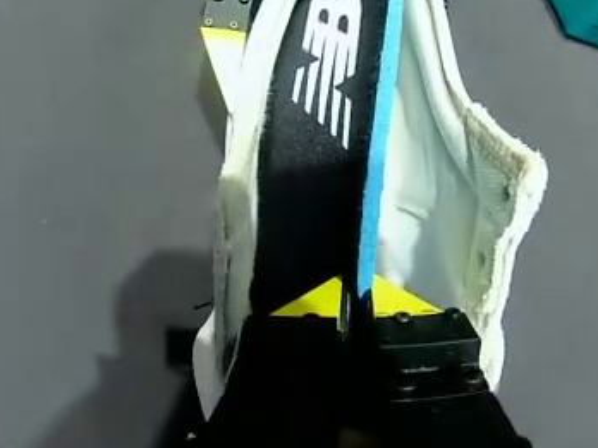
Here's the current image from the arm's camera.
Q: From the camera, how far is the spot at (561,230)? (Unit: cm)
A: Approximately 20 centimeters.
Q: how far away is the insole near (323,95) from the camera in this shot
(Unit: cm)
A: That's 11 centimeters.
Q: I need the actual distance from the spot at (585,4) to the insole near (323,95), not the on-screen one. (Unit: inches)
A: Looks like 12 inches.
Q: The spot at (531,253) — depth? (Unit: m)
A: Approximately 0.20 meters.
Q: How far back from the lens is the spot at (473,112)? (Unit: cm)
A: It's 11 centimeters away.
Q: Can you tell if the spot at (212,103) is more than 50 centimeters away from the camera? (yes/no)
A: No.
